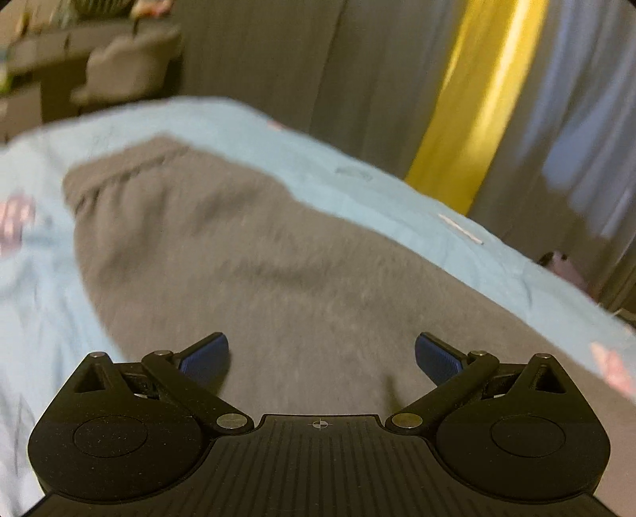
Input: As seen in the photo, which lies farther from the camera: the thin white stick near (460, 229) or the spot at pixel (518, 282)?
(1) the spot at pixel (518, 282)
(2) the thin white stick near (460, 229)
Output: (2)
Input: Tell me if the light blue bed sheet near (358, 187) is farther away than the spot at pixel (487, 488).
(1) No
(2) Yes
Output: (2)
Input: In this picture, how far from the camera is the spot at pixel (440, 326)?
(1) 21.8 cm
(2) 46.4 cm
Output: (1)
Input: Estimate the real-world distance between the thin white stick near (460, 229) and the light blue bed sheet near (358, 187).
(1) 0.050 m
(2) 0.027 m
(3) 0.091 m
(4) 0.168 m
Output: (4)
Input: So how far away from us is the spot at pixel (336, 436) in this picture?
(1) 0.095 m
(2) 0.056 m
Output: (2)
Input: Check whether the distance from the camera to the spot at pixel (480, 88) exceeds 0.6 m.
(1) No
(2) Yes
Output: (2)
